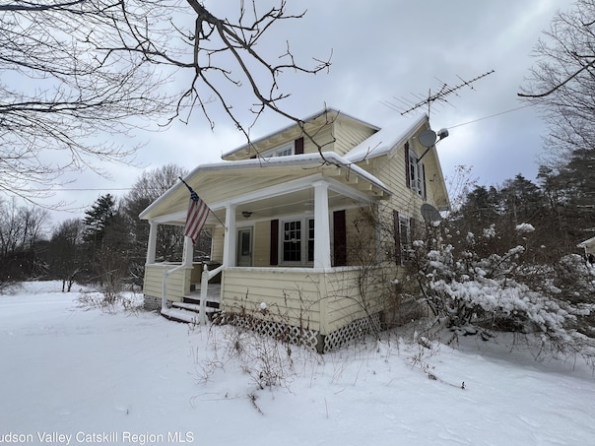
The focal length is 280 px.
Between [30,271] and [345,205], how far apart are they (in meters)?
31.2

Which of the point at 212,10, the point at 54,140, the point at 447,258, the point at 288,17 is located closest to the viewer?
the point at 288,17

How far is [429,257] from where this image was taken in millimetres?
5375

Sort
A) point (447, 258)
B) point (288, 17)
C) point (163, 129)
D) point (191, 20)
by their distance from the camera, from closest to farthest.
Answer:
1. point (288, 17)
2. point (163, 129)
3. point (191, 20)
4. point (447, 258)

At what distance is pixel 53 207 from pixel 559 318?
26.4 feet

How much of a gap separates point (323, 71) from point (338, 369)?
156 inches

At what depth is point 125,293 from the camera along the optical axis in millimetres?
15054

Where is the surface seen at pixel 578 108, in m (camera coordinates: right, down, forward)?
(8.96, -3.64, 8.82)

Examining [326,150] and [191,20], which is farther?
[326,150]

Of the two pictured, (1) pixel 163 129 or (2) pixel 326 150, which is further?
(2) pixel 326 150

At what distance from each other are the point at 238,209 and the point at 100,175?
15.0 feet

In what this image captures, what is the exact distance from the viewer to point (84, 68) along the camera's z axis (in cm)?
393

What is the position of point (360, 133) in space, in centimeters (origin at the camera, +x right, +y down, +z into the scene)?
(221, -316, 987)

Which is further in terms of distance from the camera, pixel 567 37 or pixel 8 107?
pixel 567 37

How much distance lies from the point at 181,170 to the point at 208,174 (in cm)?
2098

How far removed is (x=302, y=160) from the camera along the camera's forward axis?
514 cm

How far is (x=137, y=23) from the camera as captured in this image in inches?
143

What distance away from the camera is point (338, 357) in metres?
4.81

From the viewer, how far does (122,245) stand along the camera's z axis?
23621mm

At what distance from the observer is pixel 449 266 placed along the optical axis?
5.47 metres

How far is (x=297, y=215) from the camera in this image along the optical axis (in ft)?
29.8

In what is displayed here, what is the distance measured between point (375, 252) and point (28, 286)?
96.4 ft

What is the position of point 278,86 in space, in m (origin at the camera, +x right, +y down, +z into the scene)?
(-0.15, -1.04, 2.14)
